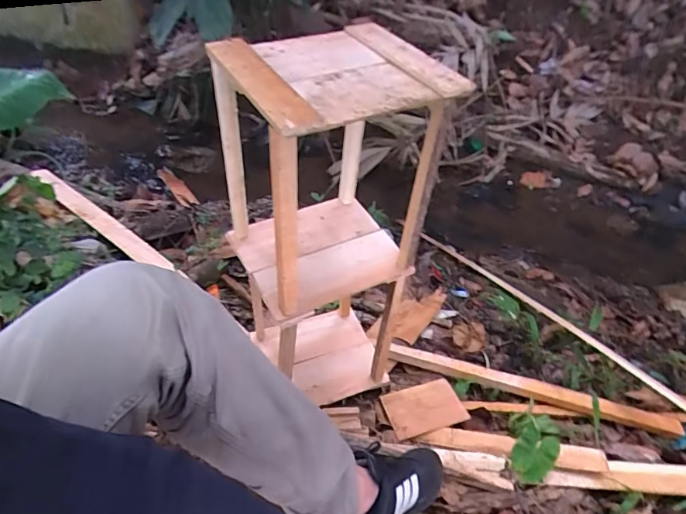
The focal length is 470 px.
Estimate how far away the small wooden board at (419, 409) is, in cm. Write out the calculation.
Edges: (388, 421), (459, 398)
Physical span ≈ 15.0 cm
Apparent span = √((459 − 388)² + (421 − 398)²) = 75 px
Distance from the camera = focal length × physical span / apparent span = 470 × 15.0 / 75 = 94.0 cm
